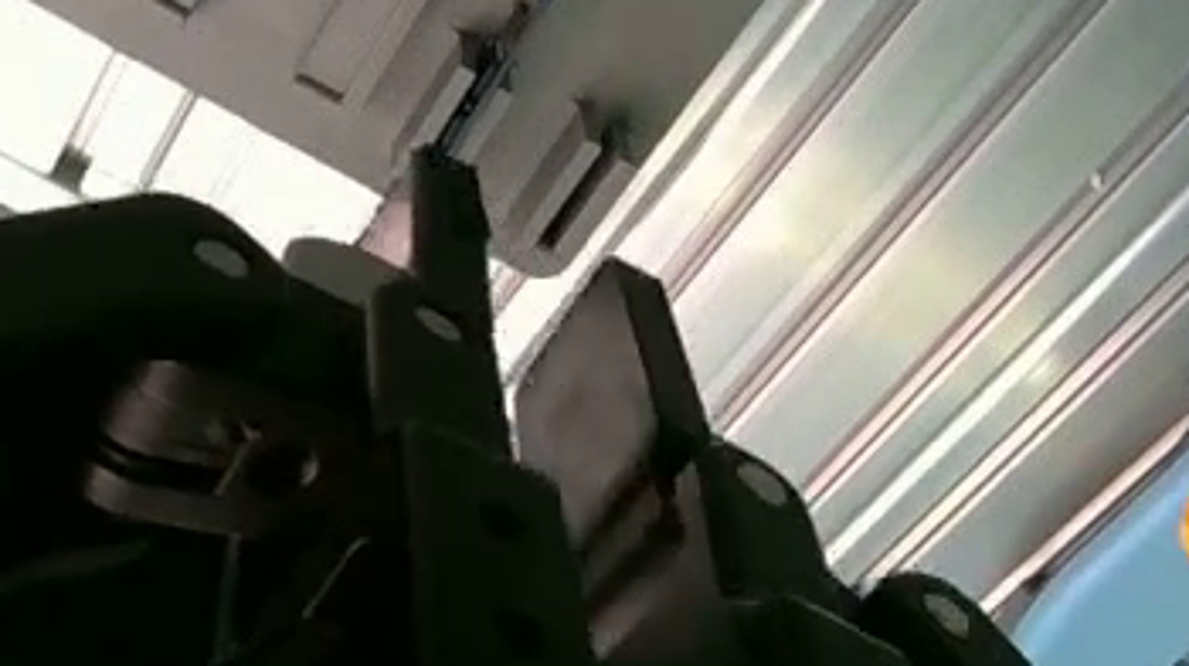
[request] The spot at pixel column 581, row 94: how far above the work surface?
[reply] 0 mm
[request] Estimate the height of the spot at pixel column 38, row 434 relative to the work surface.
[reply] 247 mm
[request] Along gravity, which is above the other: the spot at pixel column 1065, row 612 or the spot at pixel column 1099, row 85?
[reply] the spot at pixel column 1065, row 612
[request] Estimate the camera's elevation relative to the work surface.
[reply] 331 mm
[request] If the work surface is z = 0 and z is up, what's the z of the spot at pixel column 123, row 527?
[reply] 245 mm
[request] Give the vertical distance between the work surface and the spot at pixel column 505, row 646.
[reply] 269 mm
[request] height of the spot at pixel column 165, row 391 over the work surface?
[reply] 241 mm
